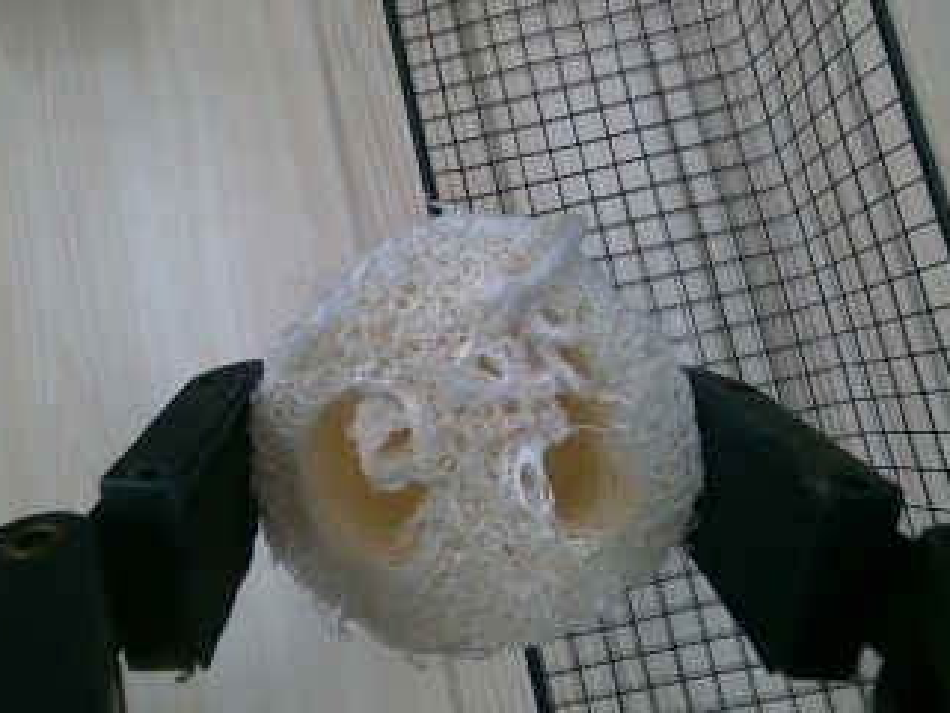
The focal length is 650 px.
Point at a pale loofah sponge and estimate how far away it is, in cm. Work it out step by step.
Pixel: (476, 467)
Edges: (298, 575), (643, 316)
Apparent size = √((643 − 298)² + (575 − 316)²) = 431 px
Actual size ≈ 5.1 cm
Distance = focal length × actual size ÷ apparent size = 650 × 5.1 ÷ 431 = 7.7 cm
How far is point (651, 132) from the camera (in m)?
0.28
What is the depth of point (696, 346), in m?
0.26
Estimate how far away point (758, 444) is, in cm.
7.2
